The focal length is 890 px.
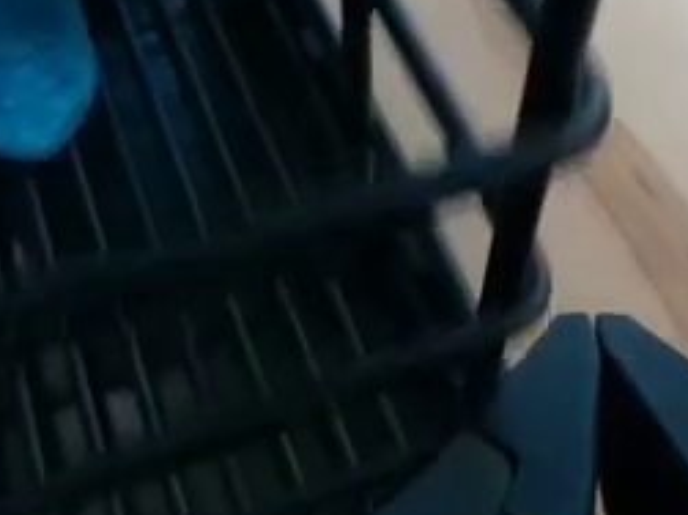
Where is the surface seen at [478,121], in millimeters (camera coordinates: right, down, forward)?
(26, -26, 169)

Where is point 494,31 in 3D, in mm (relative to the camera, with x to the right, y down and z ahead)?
(31, -47, 180)

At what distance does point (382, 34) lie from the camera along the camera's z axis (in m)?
0.182

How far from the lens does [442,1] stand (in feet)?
0.609

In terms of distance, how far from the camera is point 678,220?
15.3cm

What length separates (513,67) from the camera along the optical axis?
0.175 meters

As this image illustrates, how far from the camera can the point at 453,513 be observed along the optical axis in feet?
0.203

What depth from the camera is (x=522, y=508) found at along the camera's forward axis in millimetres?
62

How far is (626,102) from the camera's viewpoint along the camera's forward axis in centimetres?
16.8

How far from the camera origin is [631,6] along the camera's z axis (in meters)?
0.183

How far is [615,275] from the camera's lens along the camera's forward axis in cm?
14.7
